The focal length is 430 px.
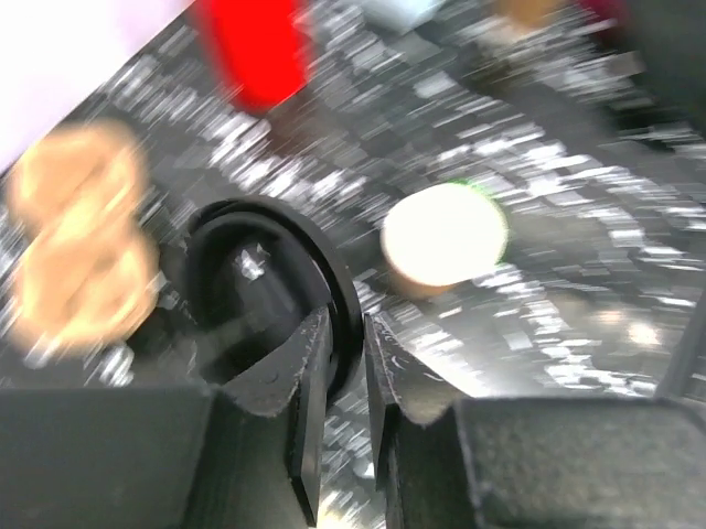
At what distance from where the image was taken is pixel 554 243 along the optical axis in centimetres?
46.4

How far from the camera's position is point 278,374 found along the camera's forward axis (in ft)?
0.294

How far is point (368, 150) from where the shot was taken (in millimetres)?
501

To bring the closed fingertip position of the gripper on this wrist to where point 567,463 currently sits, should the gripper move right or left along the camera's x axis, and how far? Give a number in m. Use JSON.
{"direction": "right", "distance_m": 0.017}

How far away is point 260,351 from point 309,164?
14.03 inches

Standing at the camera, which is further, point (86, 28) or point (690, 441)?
point (86, 28)

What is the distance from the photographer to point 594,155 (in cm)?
50.1

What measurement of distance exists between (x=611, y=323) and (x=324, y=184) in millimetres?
335

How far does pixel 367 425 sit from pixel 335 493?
0.064 metres

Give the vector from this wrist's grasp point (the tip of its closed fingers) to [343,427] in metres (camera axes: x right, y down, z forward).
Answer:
(-0.008, 0.128, 0.249)

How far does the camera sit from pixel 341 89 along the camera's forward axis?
20.88 inches

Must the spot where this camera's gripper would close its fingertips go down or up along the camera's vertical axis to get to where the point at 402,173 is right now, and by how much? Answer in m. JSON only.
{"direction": "up", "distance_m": 0.128}

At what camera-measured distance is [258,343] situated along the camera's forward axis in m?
0.171

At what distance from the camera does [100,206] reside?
440mm

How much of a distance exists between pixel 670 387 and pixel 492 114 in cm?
35.1

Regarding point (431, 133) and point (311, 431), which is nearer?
point (311, 431)

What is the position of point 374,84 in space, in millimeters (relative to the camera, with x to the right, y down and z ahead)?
(25, -230, 533)

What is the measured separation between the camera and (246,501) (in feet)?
0.180

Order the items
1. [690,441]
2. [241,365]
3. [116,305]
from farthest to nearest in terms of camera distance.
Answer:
1. [116,305]
2. [241,365]
3. [690,441]

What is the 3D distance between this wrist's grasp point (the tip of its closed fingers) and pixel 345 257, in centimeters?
30.8

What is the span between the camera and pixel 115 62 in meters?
0.531

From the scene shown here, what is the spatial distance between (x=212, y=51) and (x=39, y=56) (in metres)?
0.189

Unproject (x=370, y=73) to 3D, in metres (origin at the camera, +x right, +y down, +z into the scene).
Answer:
(0.020, -0.246, 0.539)

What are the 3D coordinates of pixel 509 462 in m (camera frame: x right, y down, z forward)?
(0.012, 0.014, 0.032)

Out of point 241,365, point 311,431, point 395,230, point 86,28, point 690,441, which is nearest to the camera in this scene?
point 690,441

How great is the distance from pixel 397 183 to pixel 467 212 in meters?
0.133

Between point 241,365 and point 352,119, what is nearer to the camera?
point 241,365
